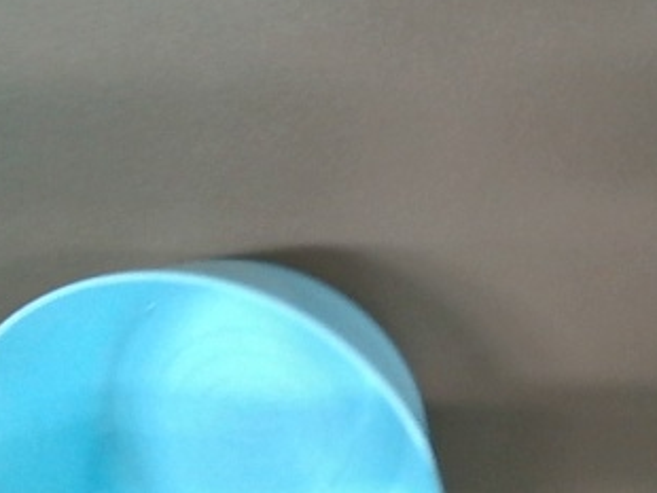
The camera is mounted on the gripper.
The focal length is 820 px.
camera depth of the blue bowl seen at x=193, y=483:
23.9cm
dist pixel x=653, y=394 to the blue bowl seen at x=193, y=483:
13.0cm
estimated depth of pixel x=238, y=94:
20.7cm
